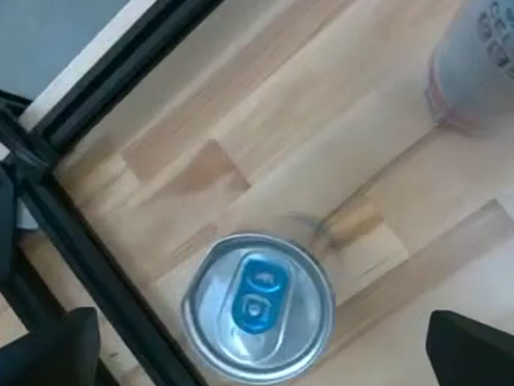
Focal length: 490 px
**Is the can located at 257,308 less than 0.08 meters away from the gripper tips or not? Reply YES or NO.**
YES

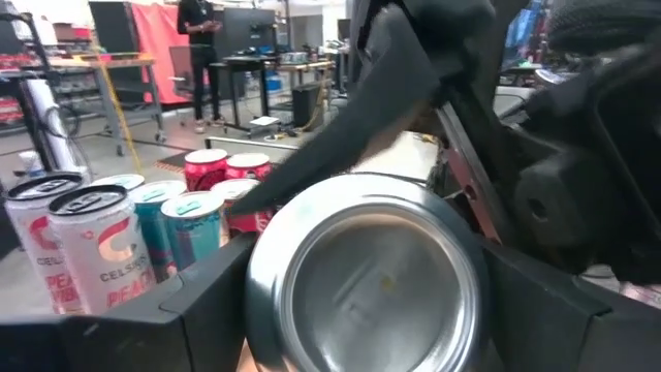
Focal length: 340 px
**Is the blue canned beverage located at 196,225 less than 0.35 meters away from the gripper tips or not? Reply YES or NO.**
YES

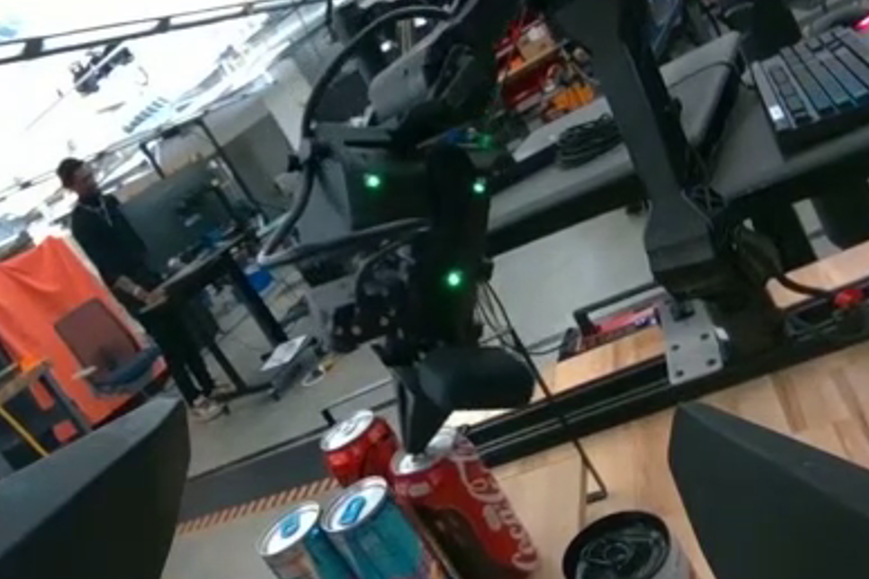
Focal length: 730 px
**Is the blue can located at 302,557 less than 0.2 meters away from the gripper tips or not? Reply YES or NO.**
NO

